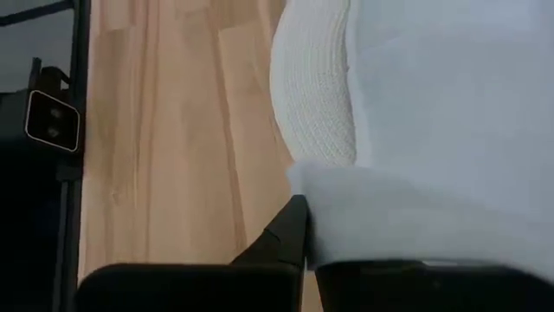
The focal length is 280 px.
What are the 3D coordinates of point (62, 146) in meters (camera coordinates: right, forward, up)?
(-0.179, 0.231, 0.009)

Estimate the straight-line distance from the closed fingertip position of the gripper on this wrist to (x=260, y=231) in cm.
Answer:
11.1

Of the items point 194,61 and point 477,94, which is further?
point 194,61

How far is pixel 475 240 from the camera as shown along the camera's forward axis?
0.16 m

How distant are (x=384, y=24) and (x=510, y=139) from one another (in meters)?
0.12

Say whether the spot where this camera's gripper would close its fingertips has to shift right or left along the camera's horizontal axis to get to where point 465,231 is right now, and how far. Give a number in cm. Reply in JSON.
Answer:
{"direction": "right", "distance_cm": 9.9}

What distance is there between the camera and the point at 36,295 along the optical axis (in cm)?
22.4

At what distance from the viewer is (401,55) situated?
211mm

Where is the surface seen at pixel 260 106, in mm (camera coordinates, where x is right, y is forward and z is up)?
(-15, 242, 44)

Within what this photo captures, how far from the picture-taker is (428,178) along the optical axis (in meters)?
0.18

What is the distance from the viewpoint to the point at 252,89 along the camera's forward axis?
247 mm

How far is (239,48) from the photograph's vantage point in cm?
26.3

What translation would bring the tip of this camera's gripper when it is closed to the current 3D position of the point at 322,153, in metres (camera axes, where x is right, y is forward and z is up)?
(0.023, 0.106, 0.021)

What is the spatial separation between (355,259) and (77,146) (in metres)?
0.27

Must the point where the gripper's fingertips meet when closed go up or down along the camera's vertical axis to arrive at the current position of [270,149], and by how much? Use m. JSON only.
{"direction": "up", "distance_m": 0.025}

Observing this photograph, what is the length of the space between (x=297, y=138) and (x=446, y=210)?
0.372 feet

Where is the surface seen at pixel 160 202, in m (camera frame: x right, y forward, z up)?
(-0.096, 0.229, -0.037)

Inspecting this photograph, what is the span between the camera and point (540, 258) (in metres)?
0.16

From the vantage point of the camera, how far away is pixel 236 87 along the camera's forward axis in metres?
0.25

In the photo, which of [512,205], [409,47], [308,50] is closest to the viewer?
[512,205]

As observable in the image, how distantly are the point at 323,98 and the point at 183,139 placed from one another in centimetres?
12.4

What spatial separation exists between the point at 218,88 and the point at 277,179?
0.330 feet

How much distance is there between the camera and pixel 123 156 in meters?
0.25

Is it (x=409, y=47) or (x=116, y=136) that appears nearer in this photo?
(x=409, y=47)

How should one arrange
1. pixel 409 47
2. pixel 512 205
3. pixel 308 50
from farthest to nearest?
1. pixel 308 50
2. pixel 409 47
3. pixel 512 205

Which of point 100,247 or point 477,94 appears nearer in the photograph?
point 477,94

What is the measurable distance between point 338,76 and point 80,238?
0.821 feet
